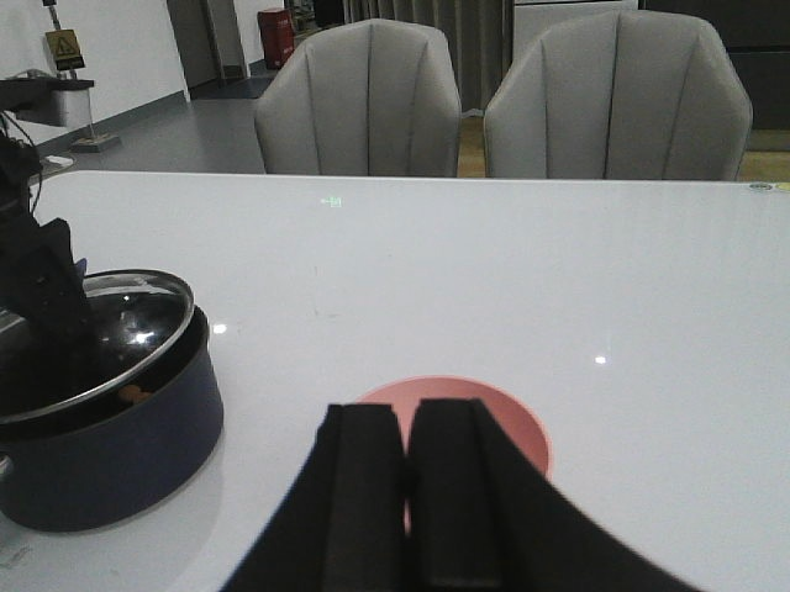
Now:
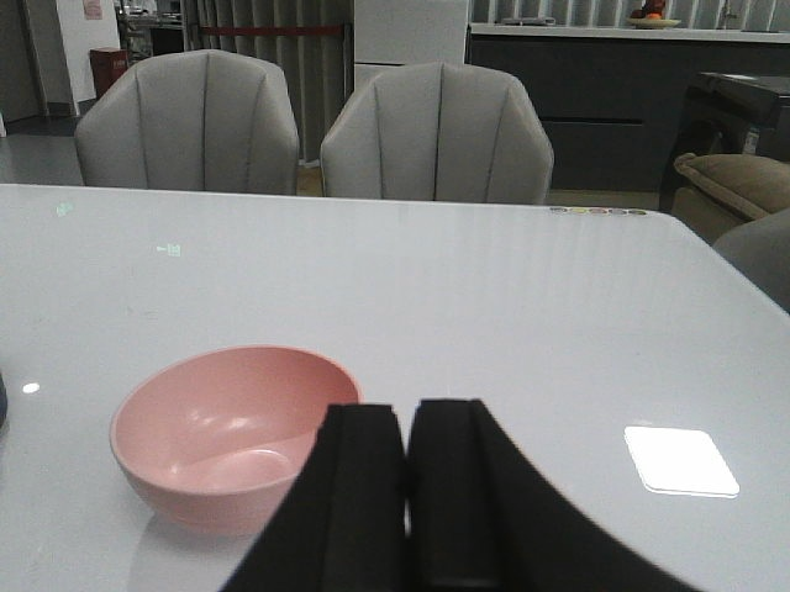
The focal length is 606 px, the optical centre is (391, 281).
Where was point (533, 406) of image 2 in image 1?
[731, 446]
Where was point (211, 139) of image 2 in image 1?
[375, 112]
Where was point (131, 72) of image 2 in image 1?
[301, 49]
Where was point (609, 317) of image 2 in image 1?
out of view
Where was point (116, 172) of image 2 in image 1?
[290, 149]
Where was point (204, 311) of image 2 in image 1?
[381, 314]
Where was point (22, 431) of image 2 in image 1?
[237, 436]
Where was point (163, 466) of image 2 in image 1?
hidden
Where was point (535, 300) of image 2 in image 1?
[731, 309]
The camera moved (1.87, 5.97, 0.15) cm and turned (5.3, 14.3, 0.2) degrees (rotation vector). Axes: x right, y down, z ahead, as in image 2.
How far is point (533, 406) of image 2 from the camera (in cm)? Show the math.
Same point in image 1: (731, 446)
Lens distortion: small
With the camera's turn undone = (731, 446) rotated by (-5.3, -14.3, -0.2) degrees = (560, 487)
Parallax in y = 487 - 406 = 81 px
Pixels from centre = 487 - 281 = 206 px
Depth = (focal length * move down - pixels from centre * move ahead) / parallax = (606 * 5.97 - 206 * 0.15) / 81 = (3617.82 - 30.9) / 81 = 3586.92 / 81 = 44.3 cm
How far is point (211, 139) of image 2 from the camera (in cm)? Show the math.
Same point in image 1: (375, 112)
Lens distortion: small
With the camera's turn undone = (375, 112) rotated by (-5.3, -14.3, -0.2) degrees = (221, 166)
Parallax in y = 166 - 139 = 27 px
Pixels from centre = 166 - 281 = -115 px
Depth = (focal length * move down - pixels from centre * move ahead) / parallax = (606 * 5.97 - (-115) * 0.15) / 27 = (3617.82 - (-17.25)) / 27 = 3635.07 / 27 = 134.6 cm
